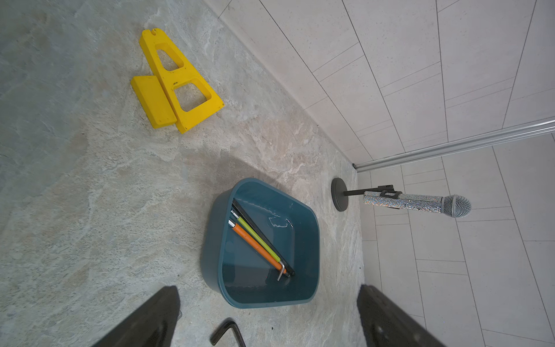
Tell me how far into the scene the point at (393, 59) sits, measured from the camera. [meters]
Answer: I'd estimate 0.453 meters.
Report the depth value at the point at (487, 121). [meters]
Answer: 0.599 meters from the camera.
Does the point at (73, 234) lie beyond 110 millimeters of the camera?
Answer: Yes
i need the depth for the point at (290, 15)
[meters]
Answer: Looks like 0.387 meters.
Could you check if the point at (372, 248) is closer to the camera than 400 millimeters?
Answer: No
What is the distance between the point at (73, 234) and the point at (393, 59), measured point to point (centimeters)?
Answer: I get 63.2 centimeters.
